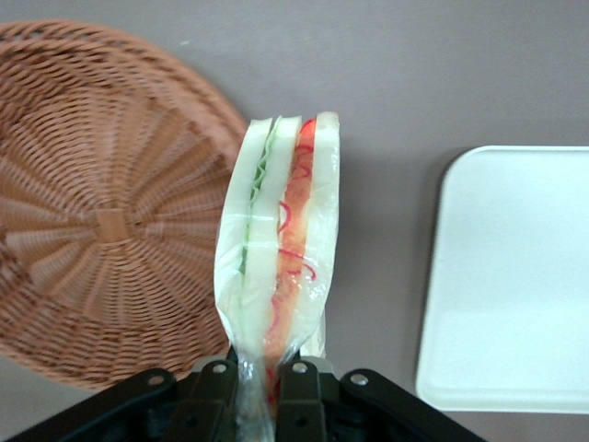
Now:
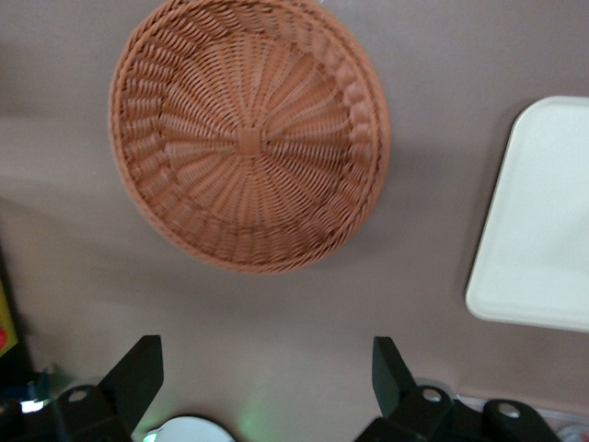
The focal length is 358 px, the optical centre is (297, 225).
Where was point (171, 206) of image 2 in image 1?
[19, 315]
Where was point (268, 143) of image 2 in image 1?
[137, 224]
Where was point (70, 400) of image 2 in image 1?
on the gripper
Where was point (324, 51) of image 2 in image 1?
[188, 107]
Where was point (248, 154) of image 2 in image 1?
[113, 240]
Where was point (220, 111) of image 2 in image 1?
[68, 189]
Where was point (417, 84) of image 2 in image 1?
hidden
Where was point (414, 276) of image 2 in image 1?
[351, 367]
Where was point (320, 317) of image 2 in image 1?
hidden
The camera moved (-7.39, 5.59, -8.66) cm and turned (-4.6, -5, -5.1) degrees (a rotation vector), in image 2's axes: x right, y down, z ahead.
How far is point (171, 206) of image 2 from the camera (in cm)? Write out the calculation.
Same point in image 1: (19, 315)
Lens distortion: small
With the camera's turn undone = (19, 315) rotated by (4.6, 5, 5.1) degrees = (64, 259)
Shift in x = 64 - 171 = -107 px
Pixels from centre = 64 - 297 = -233 px
Depth = (focal length * move right - pixels from centre * move ahead) / shift = (358 * (-7.39) - (-233) * (-8.66)) / (-107) = (-2645.62 - 2017.78) / (-107) = -4663.4 / (-107) = 43.6 cm
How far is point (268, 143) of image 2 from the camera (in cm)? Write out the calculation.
Same point in image 1: (137, 224)
Lens distortion: small
With the camera's turn undone = (137, 224) rotated by (4.6, 5, 5.1) degrees = (174, 183)
Shift in x = 174 - 268 = -94 px
Pixels from centre = 174 - 297 = -123 px
Depth = (focal length * move right - pixels from centre * move ahead) / shift = (358 * (-7.39) - (-123) * (-8.66)) / (-94) = (-2645.62 - 1065.18) / (-94) = -3710.8 / (-94) = 39.5 cm
